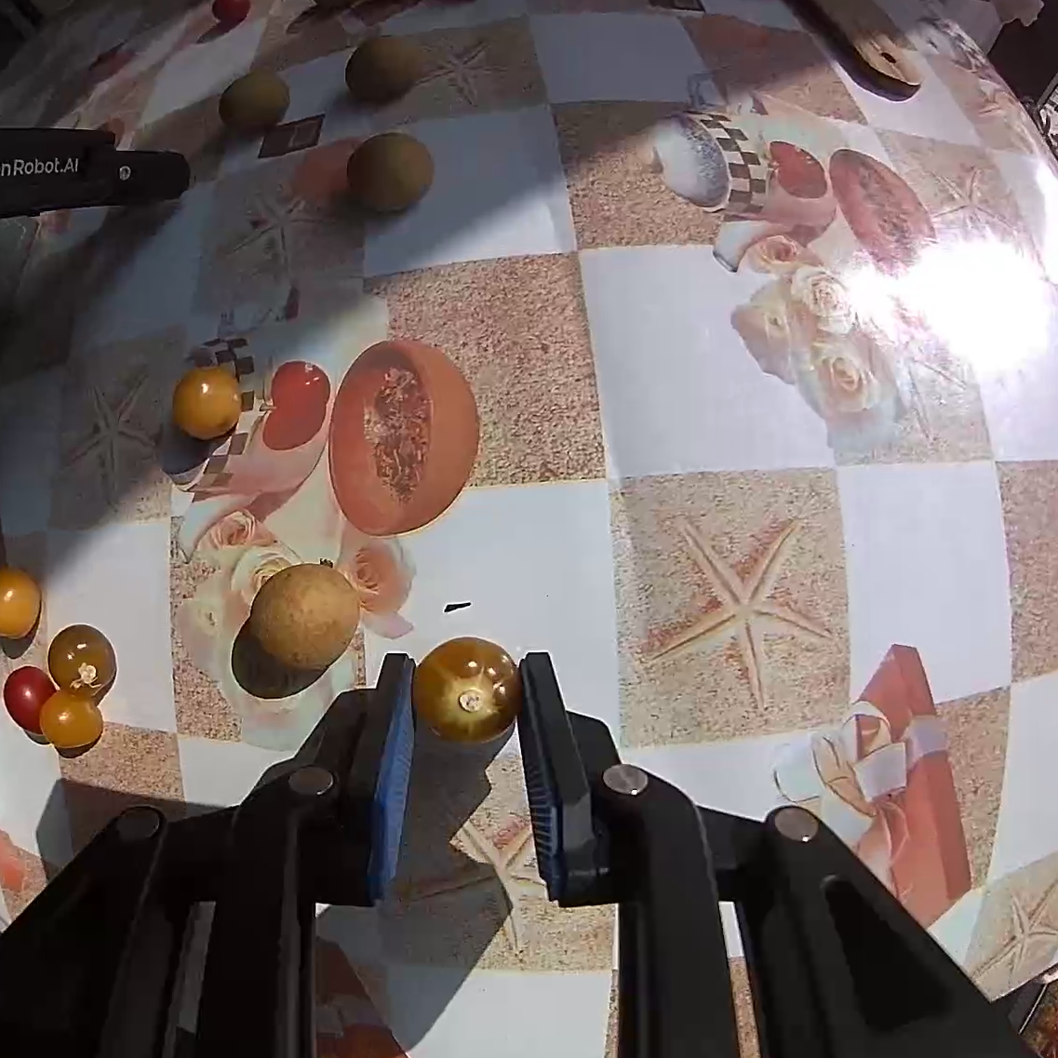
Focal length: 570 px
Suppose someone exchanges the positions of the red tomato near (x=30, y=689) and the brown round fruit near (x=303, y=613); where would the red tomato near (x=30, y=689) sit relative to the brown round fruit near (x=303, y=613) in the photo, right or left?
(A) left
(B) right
B

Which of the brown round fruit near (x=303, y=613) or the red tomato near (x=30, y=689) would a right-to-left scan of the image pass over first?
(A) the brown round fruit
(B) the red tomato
A

